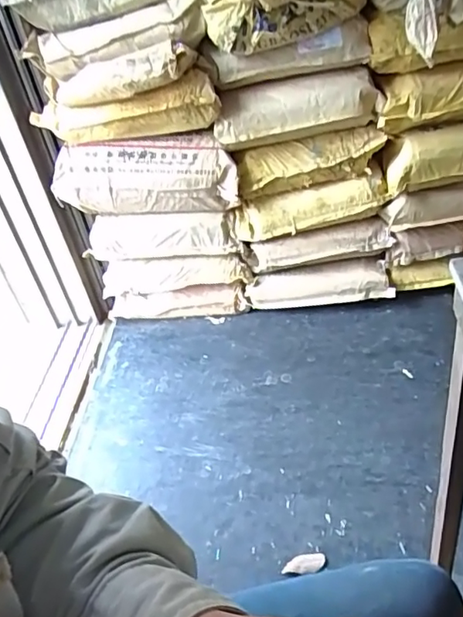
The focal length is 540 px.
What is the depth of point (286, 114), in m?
1.32
